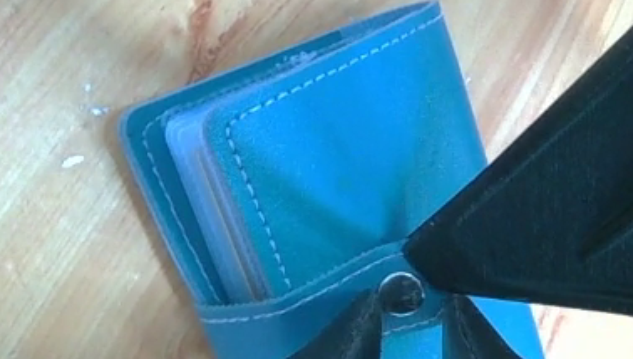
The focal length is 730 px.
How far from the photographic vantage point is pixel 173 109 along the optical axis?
147 millimetres

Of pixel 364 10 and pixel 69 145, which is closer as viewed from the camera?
pixel 69 145

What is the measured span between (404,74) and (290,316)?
0.054 metres

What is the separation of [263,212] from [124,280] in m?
0.035

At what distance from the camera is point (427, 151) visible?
15.3cm

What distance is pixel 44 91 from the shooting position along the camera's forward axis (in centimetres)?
14.2

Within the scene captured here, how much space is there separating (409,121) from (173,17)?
0.174ft

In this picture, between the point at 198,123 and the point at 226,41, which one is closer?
the point at 198,123

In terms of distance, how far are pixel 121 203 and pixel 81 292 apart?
0.019 metres

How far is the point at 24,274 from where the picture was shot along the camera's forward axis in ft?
0.462

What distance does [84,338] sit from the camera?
0.482 ft

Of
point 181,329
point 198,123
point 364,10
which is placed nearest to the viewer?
point 198,123

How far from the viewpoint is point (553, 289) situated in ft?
0.427

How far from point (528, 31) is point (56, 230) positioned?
0.469 ft

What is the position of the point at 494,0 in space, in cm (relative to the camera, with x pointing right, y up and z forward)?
(5.1, 5.1, 20.5)

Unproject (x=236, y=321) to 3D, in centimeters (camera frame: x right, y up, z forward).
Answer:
(-1.5, -2.8, 14.4)

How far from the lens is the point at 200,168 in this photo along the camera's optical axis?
5.48 inches

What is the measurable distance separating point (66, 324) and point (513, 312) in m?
0.099

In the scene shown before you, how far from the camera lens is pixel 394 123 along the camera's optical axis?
14.9cm

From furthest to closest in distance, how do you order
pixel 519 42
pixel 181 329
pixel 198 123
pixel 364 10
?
1. pixel 519 42
2. pixel 364 10
3. pixel 181 329
4. pixel 198 123

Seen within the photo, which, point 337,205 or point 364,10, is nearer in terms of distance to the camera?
point 337,205

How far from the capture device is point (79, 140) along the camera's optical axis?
0.145 m

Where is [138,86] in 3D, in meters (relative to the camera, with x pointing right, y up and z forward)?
(-0.035, 0.018, 0.151)
